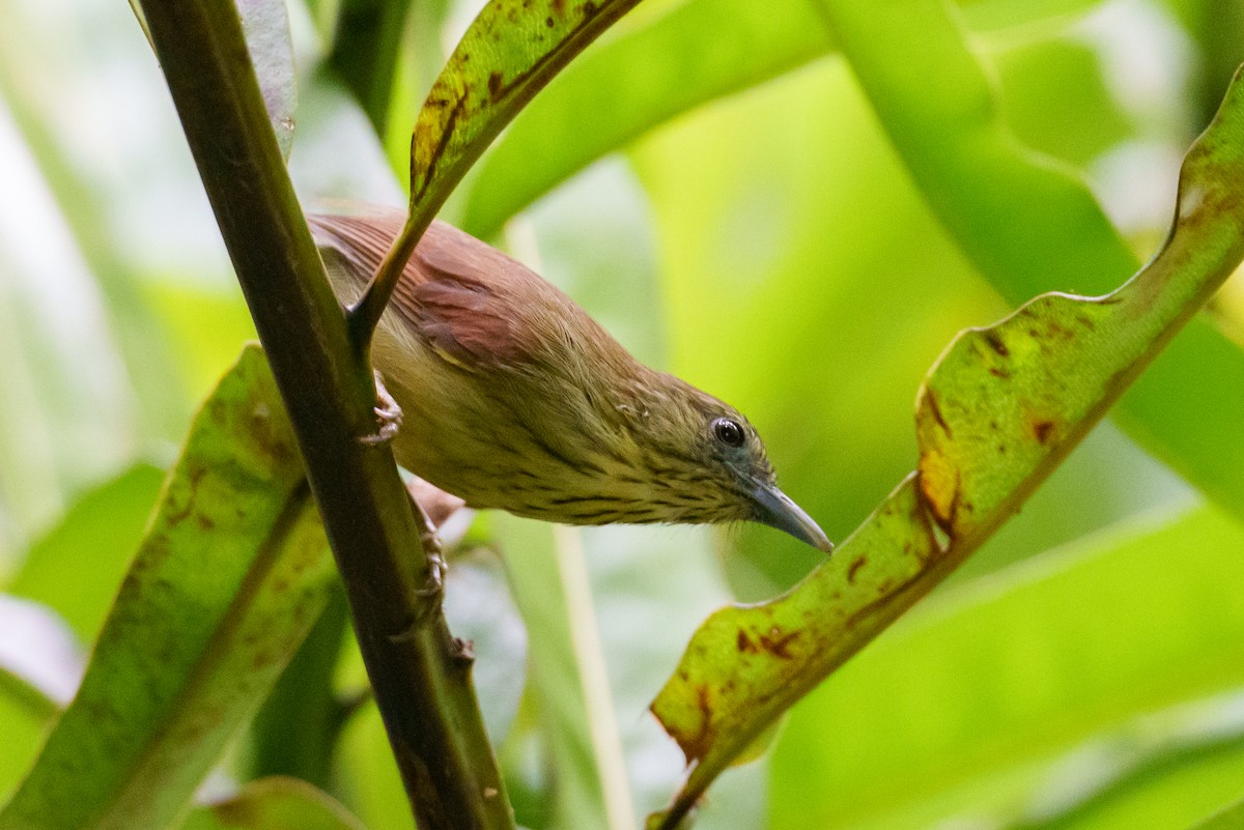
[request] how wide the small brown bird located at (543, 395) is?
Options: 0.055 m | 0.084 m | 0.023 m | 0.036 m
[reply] 0.036 m
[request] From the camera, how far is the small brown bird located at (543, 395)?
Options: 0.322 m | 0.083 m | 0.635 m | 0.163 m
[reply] 0.322 m
